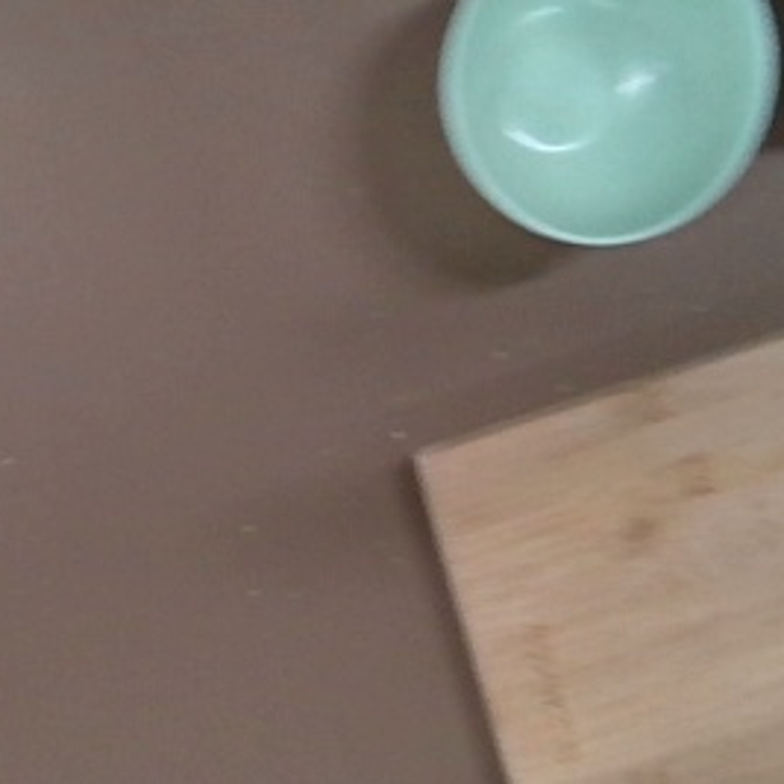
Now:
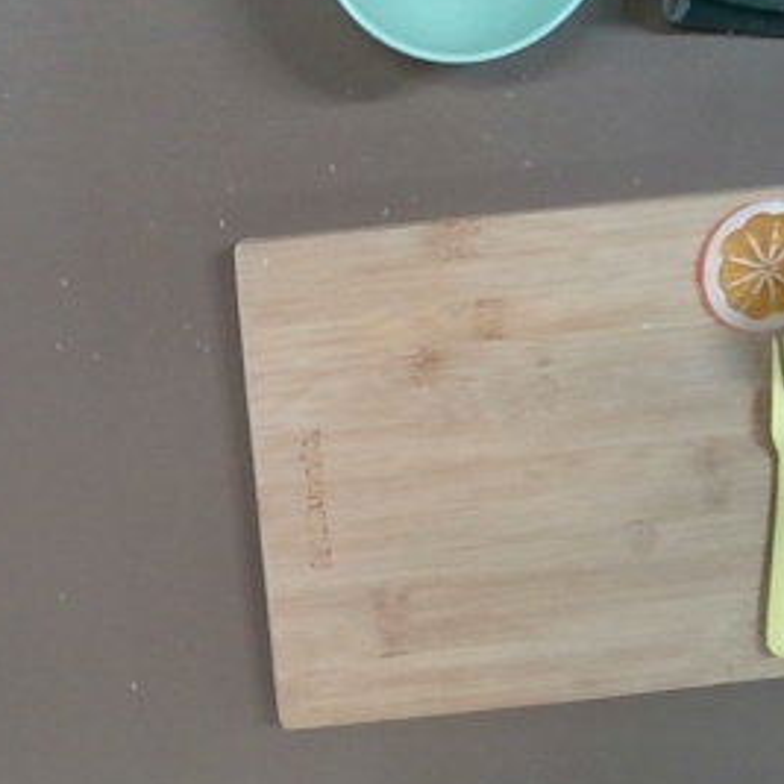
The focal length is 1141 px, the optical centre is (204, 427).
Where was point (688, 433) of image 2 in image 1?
out of view
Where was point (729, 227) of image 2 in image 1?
out of view
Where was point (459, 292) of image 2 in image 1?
[659, 455]
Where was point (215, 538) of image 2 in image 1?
[451, 751]
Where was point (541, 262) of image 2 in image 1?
[738, 407]
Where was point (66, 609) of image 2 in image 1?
out of view
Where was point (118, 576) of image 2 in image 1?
out of view
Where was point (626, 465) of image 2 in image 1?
out of view
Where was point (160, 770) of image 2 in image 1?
out of view
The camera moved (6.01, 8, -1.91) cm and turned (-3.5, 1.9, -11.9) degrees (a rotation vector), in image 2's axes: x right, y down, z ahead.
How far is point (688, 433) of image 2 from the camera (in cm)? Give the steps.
Same point in image 1: out of view, so can't triangulate
Depth by eye ≈ 52.1 cm
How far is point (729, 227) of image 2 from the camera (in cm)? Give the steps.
Same point in image 1: out of view, so can't triangulate
Depth by eye ≈ 49.6 cm
